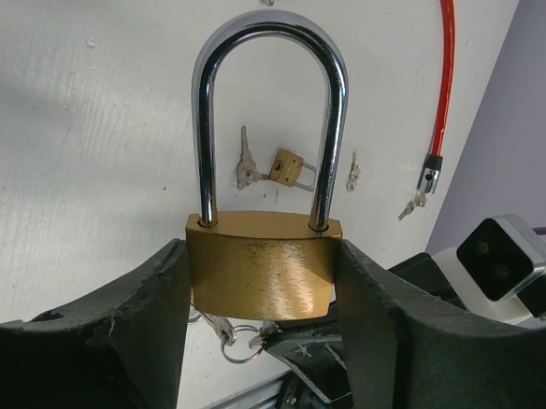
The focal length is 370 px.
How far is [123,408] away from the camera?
0.250 feet

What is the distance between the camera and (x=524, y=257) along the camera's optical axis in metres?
0.21

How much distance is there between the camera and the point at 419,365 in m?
0.06

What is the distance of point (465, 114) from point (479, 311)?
506 millimetres

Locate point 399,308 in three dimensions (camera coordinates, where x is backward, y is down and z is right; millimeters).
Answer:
(-79, 22, 27)

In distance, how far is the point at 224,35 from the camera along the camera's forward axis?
0.10m

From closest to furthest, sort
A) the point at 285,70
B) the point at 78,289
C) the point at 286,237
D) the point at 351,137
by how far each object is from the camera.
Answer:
1. the point at 286,237
2. the point at 78,289
3. the point at 285,70
4. the point at 351,137

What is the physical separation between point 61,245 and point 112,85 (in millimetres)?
100

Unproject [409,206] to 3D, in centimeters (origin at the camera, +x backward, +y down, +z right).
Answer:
(-58.9, 0.4, 21.8)

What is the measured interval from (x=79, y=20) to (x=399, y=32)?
33.8 centimetres

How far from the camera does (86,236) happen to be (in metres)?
0.23

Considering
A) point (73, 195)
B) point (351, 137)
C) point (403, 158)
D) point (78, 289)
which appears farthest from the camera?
point (403, 158)

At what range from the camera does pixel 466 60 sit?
1.847 ft

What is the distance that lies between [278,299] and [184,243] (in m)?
0.04

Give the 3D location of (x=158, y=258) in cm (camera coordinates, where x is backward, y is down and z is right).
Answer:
(-11.6, 1.7, -3.6)

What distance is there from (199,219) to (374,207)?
403 millimetres

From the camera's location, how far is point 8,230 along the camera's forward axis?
0.635 feet

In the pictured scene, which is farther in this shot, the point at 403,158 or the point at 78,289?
the point at 403,158

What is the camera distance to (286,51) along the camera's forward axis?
29.5 cm

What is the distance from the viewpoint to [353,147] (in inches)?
16.31

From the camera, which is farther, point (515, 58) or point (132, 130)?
point (515, 58)

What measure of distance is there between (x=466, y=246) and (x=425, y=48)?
31.9cm

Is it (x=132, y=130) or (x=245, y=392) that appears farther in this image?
(x=245, y=392)
